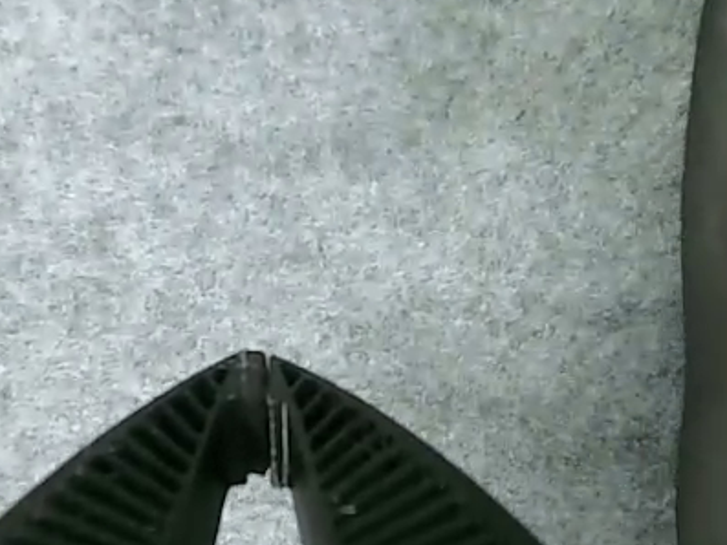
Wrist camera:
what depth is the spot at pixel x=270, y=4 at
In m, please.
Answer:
Roughly 0.148 m
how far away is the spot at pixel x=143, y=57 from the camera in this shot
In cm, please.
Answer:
Roughly 15.1 cm
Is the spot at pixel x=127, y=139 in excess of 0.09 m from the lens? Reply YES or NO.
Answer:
YES
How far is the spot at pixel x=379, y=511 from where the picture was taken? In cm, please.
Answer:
Roughly 9.3 cm
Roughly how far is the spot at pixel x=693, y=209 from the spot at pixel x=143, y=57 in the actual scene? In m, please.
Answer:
Roughly 0.112 m
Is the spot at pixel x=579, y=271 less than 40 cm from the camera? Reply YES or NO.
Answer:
YES
